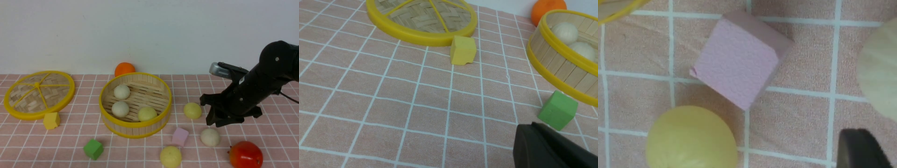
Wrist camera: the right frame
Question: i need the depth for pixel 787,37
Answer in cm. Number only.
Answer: 21.9

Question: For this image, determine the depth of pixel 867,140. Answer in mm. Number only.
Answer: 97

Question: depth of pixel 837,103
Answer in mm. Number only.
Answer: 220

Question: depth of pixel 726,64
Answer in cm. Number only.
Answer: 19.7

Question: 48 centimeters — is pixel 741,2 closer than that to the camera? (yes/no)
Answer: Yes

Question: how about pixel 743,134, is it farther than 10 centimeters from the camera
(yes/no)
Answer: Yes

